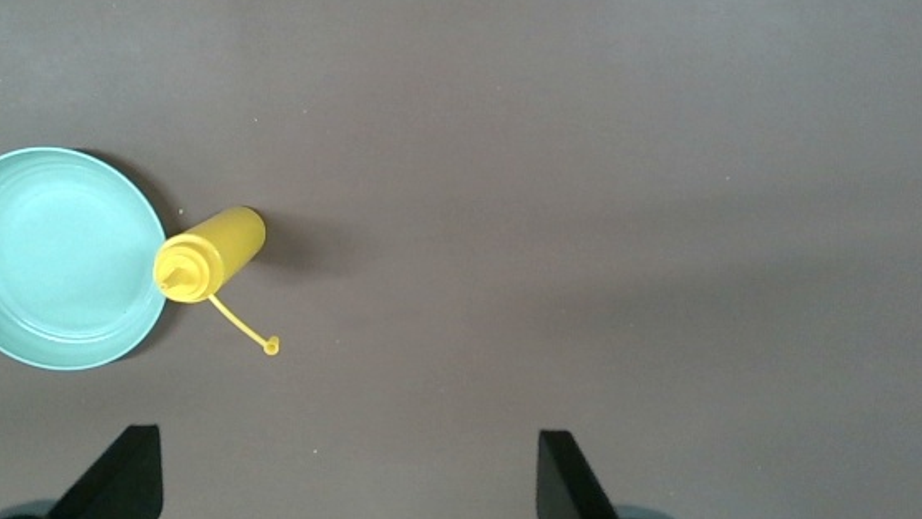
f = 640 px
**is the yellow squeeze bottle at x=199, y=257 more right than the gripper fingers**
No

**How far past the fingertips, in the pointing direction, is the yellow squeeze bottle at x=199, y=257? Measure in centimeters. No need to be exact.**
Around 26 centimeters to go.

